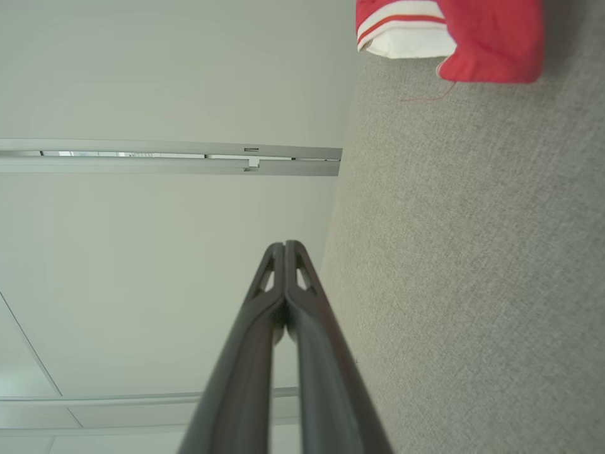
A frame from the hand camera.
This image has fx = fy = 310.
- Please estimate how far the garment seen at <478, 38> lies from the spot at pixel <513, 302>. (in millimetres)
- Just about 125 mm.
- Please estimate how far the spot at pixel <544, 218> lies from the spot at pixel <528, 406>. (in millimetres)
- Just about 92 mm.
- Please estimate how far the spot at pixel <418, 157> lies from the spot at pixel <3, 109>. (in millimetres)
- Just about 738 mm.
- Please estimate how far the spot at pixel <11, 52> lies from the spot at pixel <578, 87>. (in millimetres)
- Just about 768 mm.
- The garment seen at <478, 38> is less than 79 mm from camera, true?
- no
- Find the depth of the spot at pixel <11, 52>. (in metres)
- Estimated at 0.483 m.
